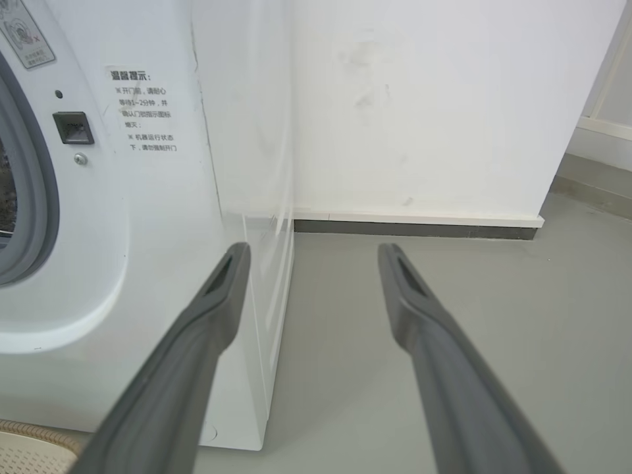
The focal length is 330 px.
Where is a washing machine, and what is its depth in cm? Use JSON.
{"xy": [92, 158], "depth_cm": 23.3}
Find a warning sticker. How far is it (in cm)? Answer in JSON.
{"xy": [145, 114], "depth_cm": 19.3}
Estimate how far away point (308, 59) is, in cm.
71.9
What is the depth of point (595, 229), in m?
0.969
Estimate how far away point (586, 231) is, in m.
0.959
